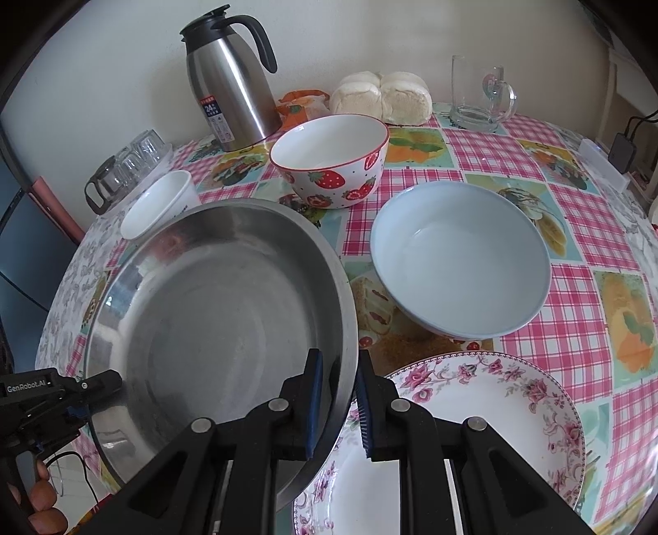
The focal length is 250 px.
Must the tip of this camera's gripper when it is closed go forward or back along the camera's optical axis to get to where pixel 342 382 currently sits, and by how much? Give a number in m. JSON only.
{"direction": "back", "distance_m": 0.028}

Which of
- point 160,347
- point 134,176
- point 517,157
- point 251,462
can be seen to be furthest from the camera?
point 134,176

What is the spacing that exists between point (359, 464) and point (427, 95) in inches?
16.15

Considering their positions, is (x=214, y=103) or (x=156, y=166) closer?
(x=214, y=103)

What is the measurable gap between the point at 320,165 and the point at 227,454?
28.3 cm

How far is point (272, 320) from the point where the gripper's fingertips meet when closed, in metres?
0.053

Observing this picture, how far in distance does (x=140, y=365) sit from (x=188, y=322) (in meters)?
0.062

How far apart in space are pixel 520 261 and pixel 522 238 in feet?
0.053

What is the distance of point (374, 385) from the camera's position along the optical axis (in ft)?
0.286

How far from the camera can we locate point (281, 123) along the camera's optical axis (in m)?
0.385

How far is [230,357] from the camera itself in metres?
0.151

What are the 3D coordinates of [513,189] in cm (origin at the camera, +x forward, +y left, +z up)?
(21.1, -19.7, 11.1)

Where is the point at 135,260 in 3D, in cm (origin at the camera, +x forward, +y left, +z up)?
(17.5, 17.9, 2.7)

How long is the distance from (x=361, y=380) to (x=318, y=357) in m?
0.023

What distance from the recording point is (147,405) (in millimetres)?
138

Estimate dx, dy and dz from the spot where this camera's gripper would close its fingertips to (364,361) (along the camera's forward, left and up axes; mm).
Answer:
(-27, -12, 7)

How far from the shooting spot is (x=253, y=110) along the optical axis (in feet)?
1.071

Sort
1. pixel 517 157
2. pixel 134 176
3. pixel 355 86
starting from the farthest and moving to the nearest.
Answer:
1. pixel 134 176
2. pixel 355 86
3. pixel 517 157

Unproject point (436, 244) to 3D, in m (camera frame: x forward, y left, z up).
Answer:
(0.166, -0.072, 0.032)

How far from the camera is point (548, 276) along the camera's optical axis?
0.351 feet

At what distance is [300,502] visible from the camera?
0.327 ft

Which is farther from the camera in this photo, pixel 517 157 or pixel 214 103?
pixel 214 103

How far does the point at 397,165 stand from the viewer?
0.845 ft

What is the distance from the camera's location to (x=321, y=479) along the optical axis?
0.113m

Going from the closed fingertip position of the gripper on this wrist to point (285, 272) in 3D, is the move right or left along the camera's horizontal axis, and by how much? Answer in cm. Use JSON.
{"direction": "left", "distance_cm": 3.4}

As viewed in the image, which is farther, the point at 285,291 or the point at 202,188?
the point at 202,188

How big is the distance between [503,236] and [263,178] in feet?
0.917
